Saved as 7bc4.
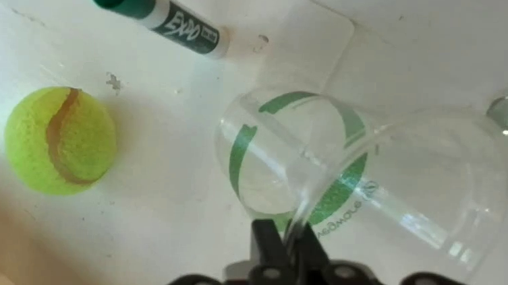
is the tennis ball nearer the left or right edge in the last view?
Left.
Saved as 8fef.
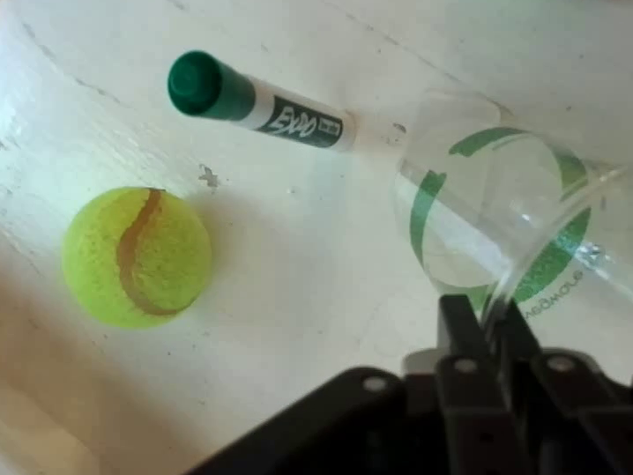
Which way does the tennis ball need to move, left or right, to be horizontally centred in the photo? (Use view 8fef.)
Right.
